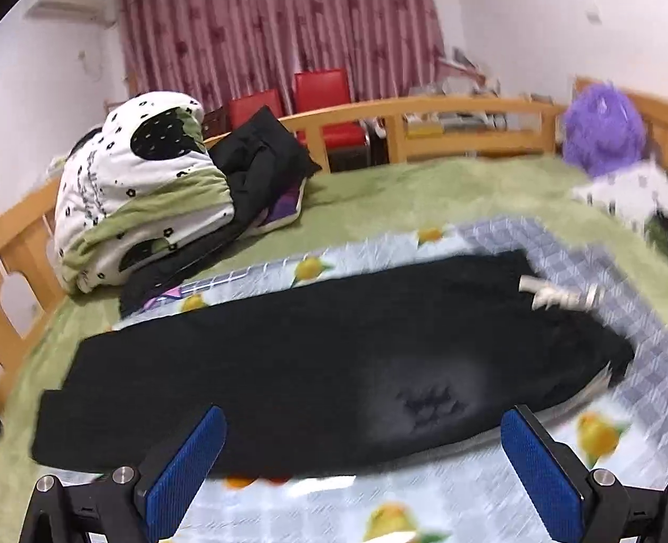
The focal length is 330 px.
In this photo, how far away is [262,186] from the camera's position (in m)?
0.78

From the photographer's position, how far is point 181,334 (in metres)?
0.51

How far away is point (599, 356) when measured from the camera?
269mm

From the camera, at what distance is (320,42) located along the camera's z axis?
190.1cm

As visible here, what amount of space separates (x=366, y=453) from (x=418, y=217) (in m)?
0.58

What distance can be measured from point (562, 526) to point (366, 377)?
1.003ft

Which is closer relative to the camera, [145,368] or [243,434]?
[243,434]

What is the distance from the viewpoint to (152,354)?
48.6 cm

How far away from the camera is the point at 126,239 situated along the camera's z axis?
26.22 inches

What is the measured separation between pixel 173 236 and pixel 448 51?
2336mm

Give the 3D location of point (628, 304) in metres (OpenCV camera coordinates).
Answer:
(0.456, 0.034, 0.351)

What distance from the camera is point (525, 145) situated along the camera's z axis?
1.07 m

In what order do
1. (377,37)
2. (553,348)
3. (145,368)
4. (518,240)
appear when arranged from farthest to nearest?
(377,37) > (518,240) > (145,368) > (553,348)

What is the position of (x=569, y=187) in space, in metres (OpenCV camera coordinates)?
(0.745, -0.303, 0.829)

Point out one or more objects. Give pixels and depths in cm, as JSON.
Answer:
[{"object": "wooden rail", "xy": [410, 113], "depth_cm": 100.1}, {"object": "purple plush toy", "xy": [603, 131], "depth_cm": 75.0}]

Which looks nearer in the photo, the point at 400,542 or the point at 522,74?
the point at 400,542

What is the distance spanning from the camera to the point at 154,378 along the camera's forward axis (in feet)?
1.37

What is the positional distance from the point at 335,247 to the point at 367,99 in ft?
6.38
